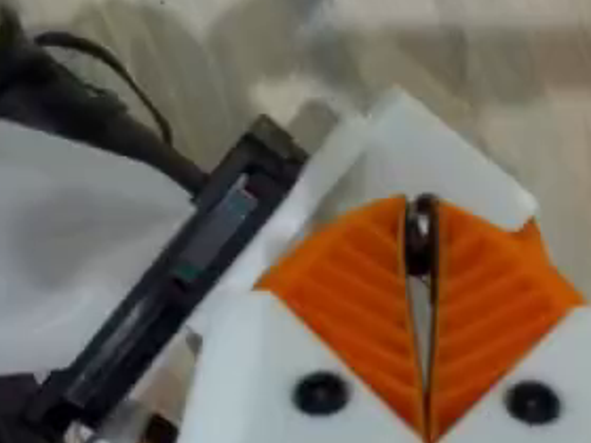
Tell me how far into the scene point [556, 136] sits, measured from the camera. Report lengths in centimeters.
38.5 centimeters.

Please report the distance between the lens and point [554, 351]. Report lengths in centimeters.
14.6 centimeters.

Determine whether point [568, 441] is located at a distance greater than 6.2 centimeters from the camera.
Yes.

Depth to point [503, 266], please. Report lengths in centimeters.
16.8 centimeters.

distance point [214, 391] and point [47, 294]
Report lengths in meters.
0.062 meters.

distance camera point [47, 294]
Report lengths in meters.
0.184 meters.

